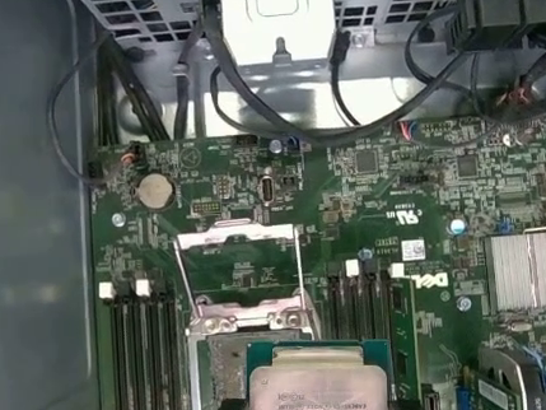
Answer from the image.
The distance between the lens and pixel (456, 214) is 11.3 in.
The cpu cover at (239, 266) is at a depth of 11.4 in.
The distance between the lens and pixel (313, 139) is 10.9 in.
When pixel (306, 366) and the motherboard at (446, 192) are compared by camera distance, the farther is the motherboard at (446, 192).
Looking through the camera, pixel (285, 396) is about 5.9 in away.
